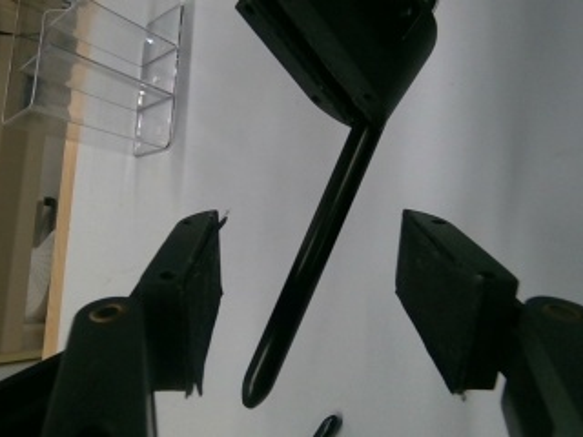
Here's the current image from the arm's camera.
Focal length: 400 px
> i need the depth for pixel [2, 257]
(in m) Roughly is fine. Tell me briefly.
Depth: 1.23 m.
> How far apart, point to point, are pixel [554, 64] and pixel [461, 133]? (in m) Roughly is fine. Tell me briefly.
Around 0.04 m, point to point.
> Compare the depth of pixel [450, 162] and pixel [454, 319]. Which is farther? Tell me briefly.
Pixel [450, 162] is farther.
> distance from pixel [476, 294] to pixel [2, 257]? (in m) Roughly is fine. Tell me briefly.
I get 1.51 m.
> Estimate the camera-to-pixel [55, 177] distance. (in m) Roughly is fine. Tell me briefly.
Somewhere near 1.96 m.
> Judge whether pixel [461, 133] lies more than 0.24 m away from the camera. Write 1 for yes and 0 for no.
0
